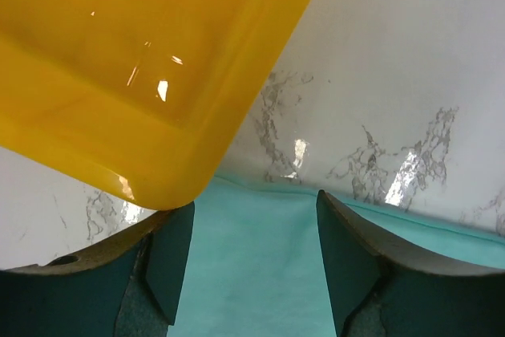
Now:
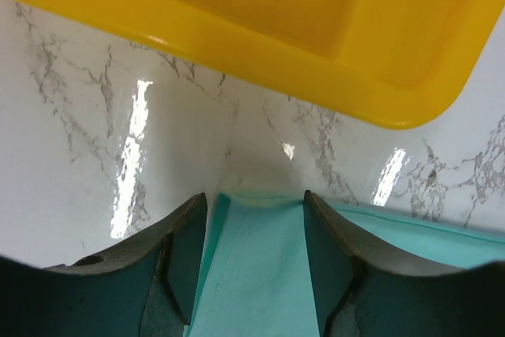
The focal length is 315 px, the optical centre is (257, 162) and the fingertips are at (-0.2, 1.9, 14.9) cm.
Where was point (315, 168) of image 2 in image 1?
[259, 145]
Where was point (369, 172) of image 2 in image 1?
[311, 153]
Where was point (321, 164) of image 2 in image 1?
[265, 142]
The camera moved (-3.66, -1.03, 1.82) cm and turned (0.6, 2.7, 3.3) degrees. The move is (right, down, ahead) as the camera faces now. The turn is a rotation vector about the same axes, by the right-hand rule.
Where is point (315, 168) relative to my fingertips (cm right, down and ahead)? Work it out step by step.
In image 1: (259, 145)
Lens distortion: small
With the camera's turn undone = (259, 145) rotated by (-0.6, -2.7, -3.3) degrees = (243, 149)
Shift in x = 243 - 315 = -72 px
Pixels from centre = 243 - 257 = -14 px
Depth = (focal length * move right - pixels from centre * move ahead) / shift = (315 * (-3.66) - (-14) * 1.82) / (-72) = (-1152.9 - (-25.48)) / (-72) = -1127.42 / (-72) = 15.7 cm
Right of the camera = (x - centre x) * depth / focal length = (315 - 257) * 15.7 / 315 = 2.9 cm
Down from the camera = (y - centre y) * depth / focal length = (168 - 162) * 15.7 / 315 = 0.3 cm
Offset = (right, down, depth) - fingertips = (2.9, 0.3, 15.7) - (-0.2, 1.9, 14.9) = (3.1, -1.6, 0.8) cm
Would closing now pinch that exact spot? no
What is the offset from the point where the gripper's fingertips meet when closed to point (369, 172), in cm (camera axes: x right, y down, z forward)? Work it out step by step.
In image 1: (311, 153)
Lens distortion: small
With the camera's turn undone = (311, 153) rotated by (-0.6, -2.7, -3.3) degrees = (295, 154)
Shift in x = 295 - 369 = -74 px
Pixels from centre = 295 - 257 = 38 px
Depth = (focal length * move right - pixels from centre * move ahead) / shift = (315 * (-3.66) - 38 * 1.82) / (-74) = (-1152.9 - 69.16) / (-74) = -1222.06 / (-74) = 16.5 cm
Right of the camera = (x - centre x) * depth / focal length = (369 - 257) * 16.5 / 315 = 5.9 cm
Down from the camera = (y - centre y) * depth / focal length = (172 - 162) * 16.5 / 315 = 0.5 cm
Offset = (right, down, depth) - fingertips = (5.9, 0.5, 16.5) - (-0.2, 1.9, 14.9) = (6.1, -1.4, 1.6) cm
Would closing now pinch that exact spot? no
